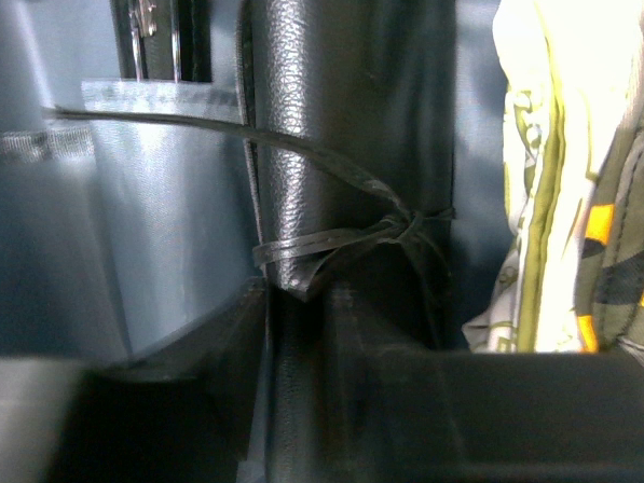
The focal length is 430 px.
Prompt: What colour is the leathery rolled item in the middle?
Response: It is black.

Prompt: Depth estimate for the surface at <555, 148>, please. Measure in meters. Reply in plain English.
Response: 0.12 m.

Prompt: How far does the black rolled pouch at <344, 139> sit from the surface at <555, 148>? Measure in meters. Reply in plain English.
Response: Close to 0.06 m.

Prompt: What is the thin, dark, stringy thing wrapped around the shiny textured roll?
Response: It is a cord or strap used as a tie.

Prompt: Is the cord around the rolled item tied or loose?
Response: It is tied in a knot around the roll, with its ends hanging free.

